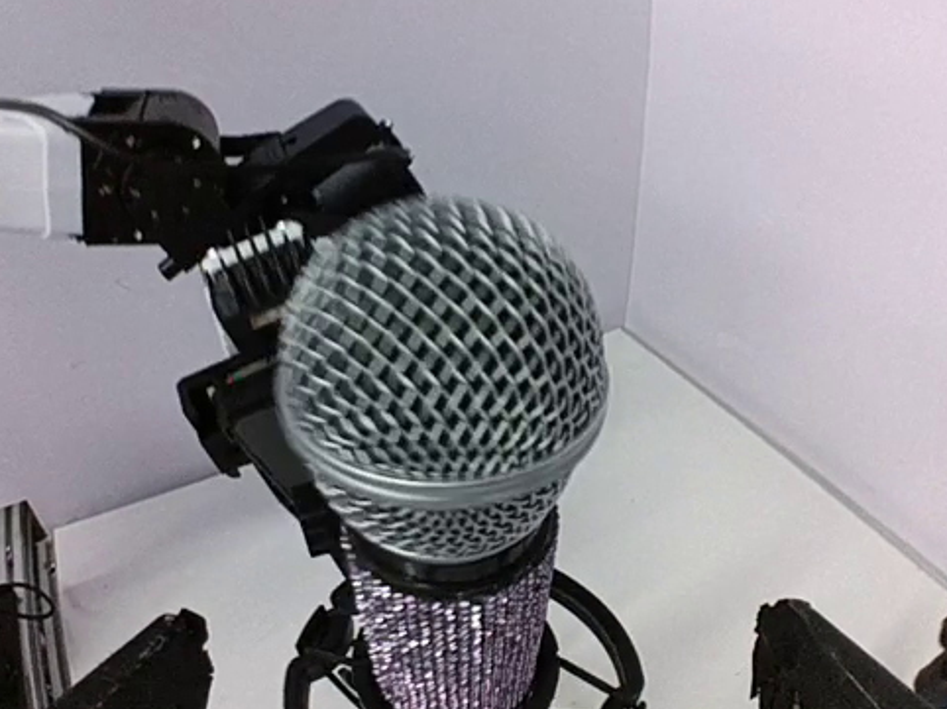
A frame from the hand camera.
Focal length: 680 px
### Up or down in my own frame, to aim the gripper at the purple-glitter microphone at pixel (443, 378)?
up

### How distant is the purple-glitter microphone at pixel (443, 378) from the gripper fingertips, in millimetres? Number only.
44

